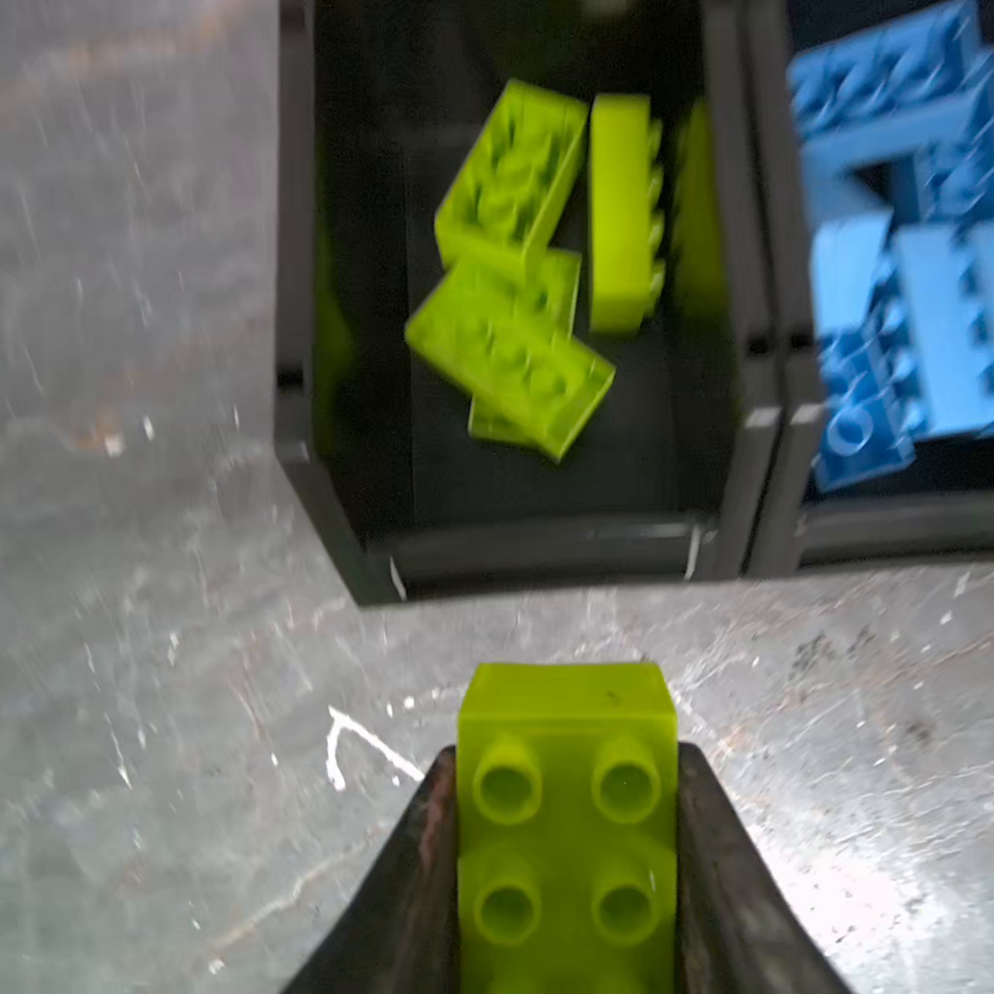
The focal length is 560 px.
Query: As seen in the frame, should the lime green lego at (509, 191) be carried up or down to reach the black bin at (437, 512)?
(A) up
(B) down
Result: B
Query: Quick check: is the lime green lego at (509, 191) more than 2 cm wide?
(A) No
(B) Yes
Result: B
